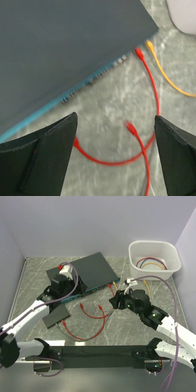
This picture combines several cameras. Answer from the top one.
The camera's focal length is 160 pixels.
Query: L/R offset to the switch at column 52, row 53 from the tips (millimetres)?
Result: 115 millimetres left to line up with the switch at column 52, row 53.
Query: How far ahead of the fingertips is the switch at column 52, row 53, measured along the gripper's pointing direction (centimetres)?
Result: Approximately 15.1 centimetres.
